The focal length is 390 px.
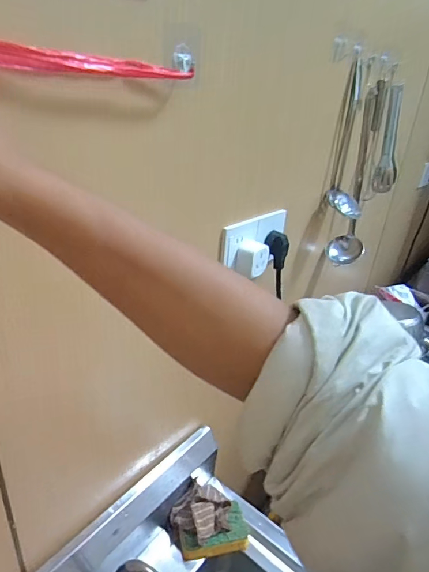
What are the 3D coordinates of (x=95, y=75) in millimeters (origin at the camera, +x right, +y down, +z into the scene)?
(-102, -181, 335)

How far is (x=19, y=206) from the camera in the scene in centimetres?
19.7

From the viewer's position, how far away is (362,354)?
0.207 meters

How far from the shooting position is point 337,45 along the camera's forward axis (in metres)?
0.645

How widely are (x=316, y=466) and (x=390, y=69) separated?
3.042ft

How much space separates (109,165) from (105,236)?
207 mm

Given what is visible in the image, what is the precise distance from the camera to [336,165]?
801 millimetres

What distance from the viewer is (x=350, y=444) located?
6.87 inches

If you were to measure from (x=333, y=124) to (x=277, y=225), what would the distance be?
9.50 inches

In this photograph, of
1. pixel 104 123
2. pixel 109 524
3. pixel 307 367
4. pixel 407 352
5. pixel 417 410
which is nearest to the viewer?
pixel 417 410

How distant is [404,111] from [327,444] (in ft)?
3.945

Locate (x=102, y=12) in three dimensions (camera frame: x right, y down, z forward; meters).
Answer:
(-0.102, -0.249, 0.357)

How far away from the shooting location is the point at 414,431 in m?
0.165

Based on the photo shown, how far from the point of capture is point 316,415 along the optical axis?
200 mm

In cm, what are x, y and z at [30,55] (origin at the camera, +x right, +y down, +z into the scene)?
(-13.6, -17.0, 28.9)

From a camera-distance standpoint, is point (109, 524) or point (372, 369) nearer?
point (372, 369)

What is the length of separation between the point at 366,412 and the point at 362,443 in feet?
0.048

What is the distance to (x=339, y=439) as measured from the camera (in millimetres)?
180

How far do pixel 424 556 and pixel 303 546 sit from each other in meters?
0.068

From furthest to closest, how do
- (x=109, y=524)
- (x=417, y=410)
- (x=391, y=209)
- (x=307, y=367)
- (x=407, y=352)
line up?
(x=391, y=209)
(x=109, y=524)
(x=407, y=352)
(x=307, y=367)
(x=417, y=410)

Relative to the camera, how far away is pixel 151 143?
0.420m

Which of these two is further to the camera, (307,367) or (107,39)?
(107,39)

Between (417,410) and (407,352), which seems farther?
(407,352)
